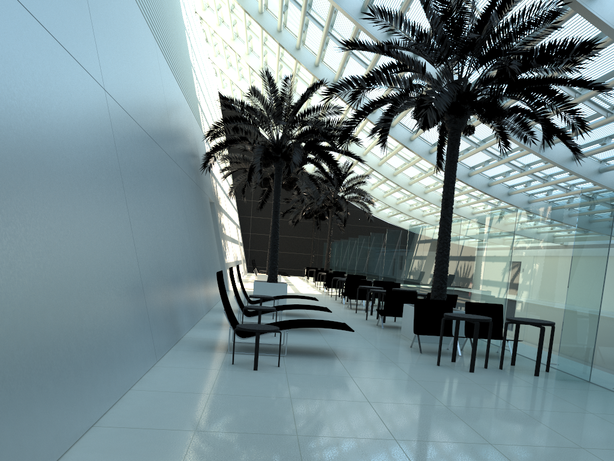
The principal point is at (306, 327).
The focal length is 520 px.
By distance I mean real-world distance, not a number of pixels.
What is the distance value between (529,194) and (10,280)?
22726 millimetres

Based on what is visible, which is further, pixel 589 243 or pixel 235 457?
pixel 589 243

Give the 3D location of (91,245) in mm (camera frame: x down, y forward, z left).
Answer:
(-748, 4771, 1967)

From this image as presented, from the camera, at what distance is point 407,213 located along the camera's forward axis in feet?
111

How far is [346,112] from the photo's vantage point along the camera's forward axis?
23.1m

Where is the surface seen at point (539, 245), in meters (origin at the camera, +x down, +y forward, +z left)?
(-1.42, 8.97, -3.99)

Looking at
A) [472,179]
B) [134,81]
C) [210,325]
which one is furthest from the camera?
[472,179]

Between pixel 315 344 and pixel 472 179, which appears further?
pixel 472 179

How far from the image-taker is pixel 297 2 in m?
17.6

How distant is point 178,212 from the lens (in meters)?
10.3

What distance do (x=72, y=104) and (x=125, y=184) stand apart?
1.57 m

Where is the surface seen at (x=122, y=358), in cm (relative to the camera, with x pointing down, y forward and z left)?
(30, 518, 183)

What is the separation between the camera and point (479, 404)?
5.72 meters

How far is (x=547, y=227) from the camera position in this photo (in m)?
8.76

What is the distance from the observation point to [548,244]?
28.5 feet

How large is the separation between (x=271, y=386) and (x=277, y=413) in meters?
0.99

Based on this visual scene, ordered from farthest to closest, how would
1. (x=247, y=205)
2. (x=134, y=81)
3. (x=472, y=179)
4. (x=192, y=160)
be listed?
(x=247, y=205) → (x=472, y=179) → (x=192, y=160) → (x=134, y=81)

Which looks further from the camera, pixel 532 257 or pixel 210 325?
pixel 210 325

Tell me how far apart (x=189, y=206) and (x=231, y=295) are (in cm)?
619

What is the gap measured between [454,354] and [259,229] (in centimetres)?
3317

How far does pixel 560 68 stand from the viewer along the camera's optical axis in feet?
33.1

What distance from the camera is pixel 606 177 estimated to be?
16078 millimetres

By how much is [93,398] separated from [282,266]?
36477 millimetres
